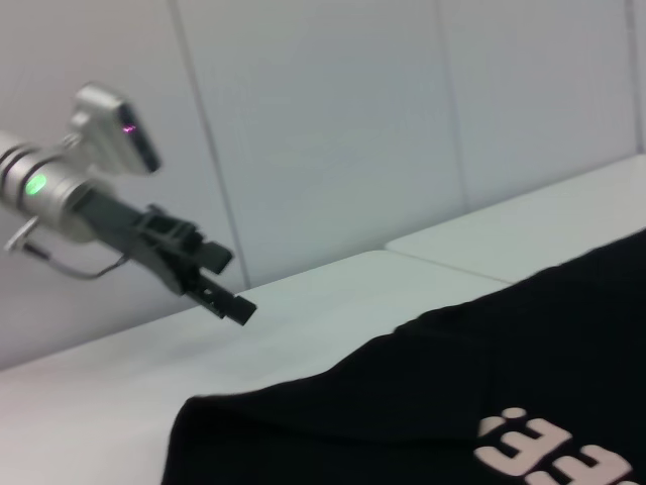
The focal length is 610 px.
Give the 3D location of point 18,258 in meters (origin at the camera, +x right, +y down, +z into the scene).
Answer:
(-0.364, 0.016, 0.724)

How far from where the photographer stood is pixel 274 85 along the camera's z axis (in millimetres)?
814

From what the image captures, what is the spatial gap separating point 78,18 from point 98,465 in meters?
0.497

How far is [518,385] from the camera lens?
0.455 m

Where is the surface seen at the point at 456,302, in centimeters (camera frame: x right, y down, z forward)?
(13.3, 6.1, 63.9)

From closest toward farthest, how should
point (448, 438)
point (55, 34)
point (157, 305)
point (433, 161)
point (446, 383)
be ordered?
point (448, 438), point (446, 383), point (55, 34), point (157, 305), point (433, 161)

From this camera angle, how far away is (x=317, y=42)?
0.830m

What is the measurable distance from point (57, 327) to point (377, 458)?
1.658ft

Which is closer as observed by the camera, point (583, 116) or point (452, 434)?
point (452, 434)

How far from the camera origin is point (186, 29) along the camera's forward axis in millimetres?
754

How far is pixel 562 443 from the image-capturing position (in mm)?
382

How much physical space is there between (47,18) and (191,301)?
37.6cm

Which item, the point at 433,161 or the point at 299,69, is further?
the point at 433,161

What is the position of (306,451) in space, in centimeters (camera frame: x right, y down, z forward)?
(-1.6, 14.3, 42.4)

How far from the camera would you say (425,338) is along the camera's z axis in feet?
1.791

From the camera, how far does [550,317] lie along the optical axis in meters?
0.558

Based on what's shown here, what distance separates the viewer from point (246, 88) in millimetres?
799

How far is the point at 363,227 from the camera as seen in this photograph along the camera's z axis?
0.915 meters

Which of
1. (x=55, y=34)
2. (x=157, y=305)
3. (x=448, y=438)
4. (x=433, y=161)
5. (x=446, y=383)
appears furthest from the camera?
(x=433, y=161)

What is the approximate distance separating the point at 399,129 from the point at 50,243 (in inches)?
19.64

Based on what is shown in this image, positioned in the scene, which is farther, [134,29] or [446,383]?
[134,29]

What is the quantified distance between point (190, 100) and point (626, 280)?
540mm

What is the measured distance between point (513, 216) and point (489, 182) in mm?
105
